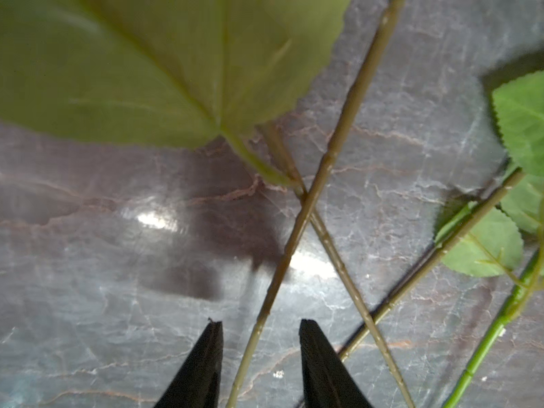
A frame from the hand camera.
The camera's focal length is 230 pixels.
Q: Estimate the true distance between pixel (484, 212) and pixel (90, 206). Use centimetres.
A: 16.6 centimetres
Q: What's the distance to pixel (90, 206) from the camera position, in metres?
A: 0.082 metres
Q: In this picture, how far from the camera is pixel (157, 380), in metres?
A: 0.120 metres
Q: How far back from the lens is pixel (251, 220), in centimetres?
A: 9.5 centimetres
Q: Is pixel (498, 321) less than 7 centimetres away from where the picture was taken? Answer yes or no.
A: no
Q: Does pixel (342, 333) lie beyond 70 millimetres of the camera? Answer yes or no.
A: yes
